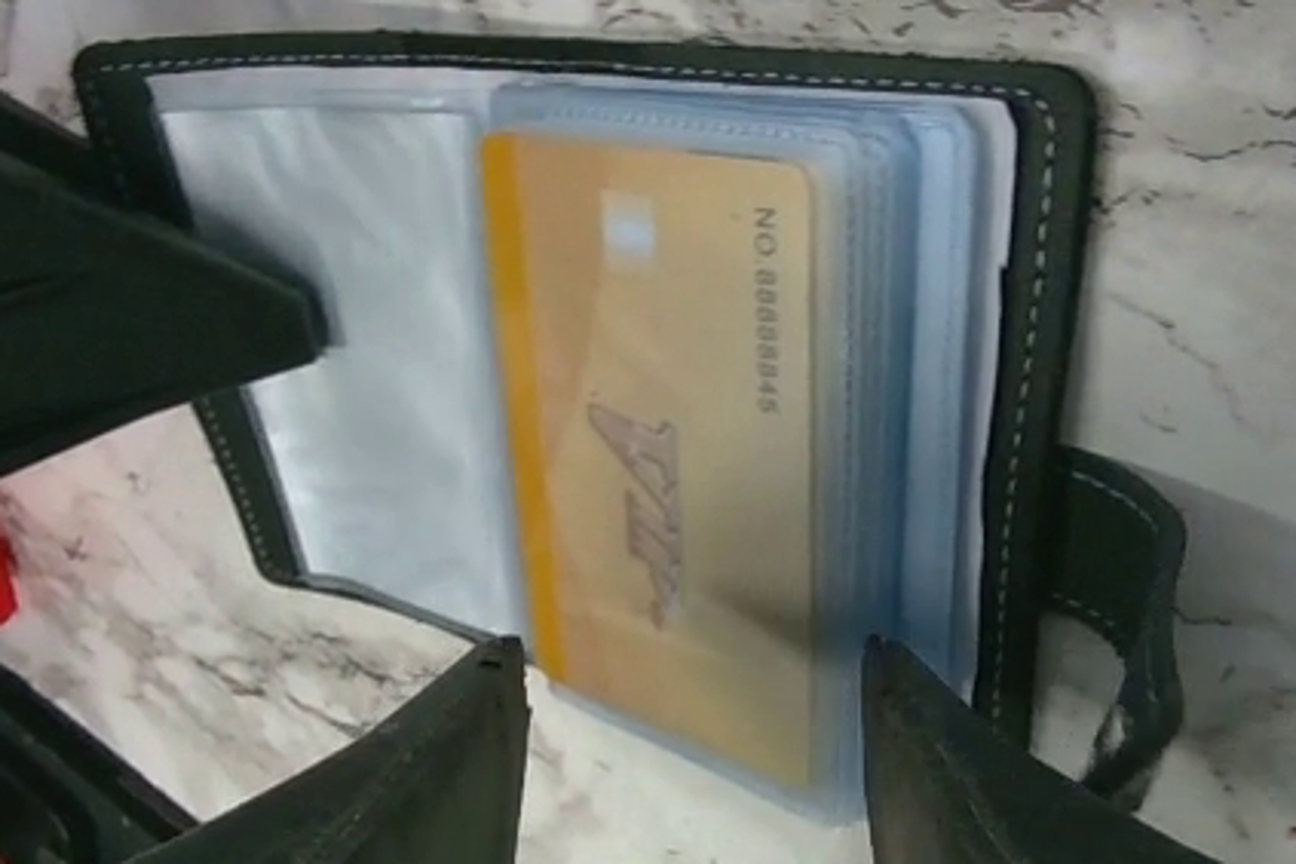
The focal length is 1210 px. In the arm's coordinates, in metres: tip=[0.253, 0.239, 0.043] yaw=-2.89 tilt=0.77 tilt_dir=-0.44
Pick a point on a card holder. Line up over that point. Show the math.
Card holder: pixel (366, 163)
Spot straight below the gripper: (763, 620)
Gap right in the picture ≈ -0.073 m
Gap up in the picture ≈ 0.055 m
Picture right, in the arm's axes = (cos(yaw), sin(yaw)) = (cos(-2.89), sin(-2.89)) = (-0.969, -0.249)
Picture up, in the arm's axes = (-sin(yaw), cos(yaw)) = (0.249, -0.969)
Move = gap right · picture right + gap up · picture up = -0.073 · (-0.969, -0.249) + 0.055 · (0.249, -0.969) = (0.084, -0.035) m
Goal = tip + move = (0.253, 0.239) + (0.084, -0.035) = (0.337, 0.204) m
Length of the move = √(0.084² + (-0.035)²) = 0.091 m
Lined up before the move (within 0.02 m)? 0.091 ≥ 0.02, so no
